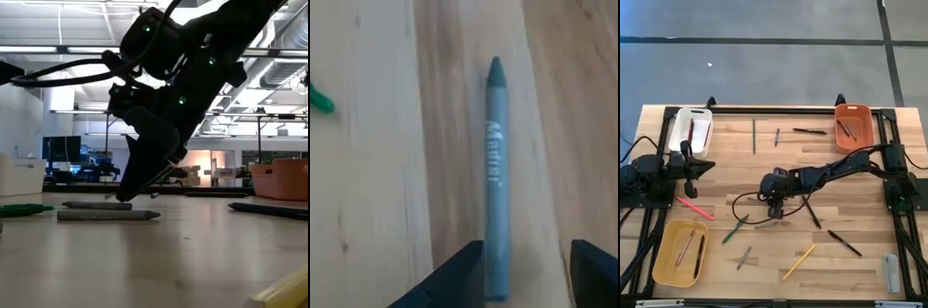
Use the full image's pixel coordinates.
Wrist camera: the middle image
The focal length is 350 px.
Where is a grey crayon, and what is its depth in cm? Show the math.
Position in the image: (494, 177)
Edge pixels: (497, 56), (497, 302)
Size in pixels = 302 - 56 = 246 px
Real size ~ 8.9 cm
Distance = focal length * real size / size in pixels = 350 * 8.9 / 246 = 12.7 cm
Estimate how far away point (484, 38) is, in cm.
13.7
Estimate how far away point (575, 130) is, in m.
0.128
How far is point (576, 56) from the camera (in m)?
0.134
